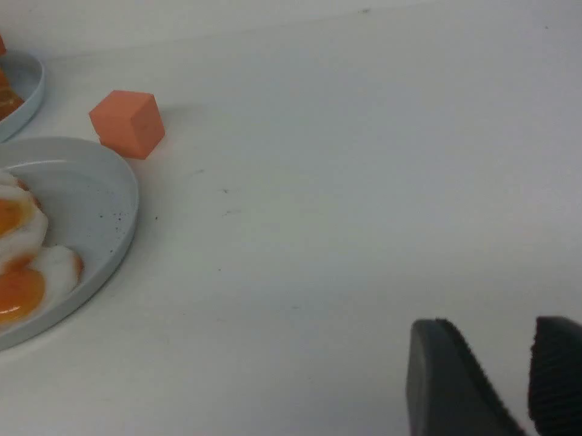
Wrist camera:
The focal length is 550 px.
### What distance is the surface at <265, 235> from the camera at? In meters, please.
approx. 0.335m

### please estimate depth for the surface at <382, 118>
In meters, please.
approx. 0.414m

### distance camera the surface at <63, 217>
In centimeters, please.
approx. 35.8cm

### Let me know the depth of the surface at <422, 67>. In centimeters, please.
approx. 46.0cm

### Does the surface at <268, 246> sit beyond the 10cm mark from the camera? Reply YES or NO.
YES

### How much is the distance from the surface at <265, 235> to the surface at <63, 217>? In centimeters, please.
approx. 13.6cm

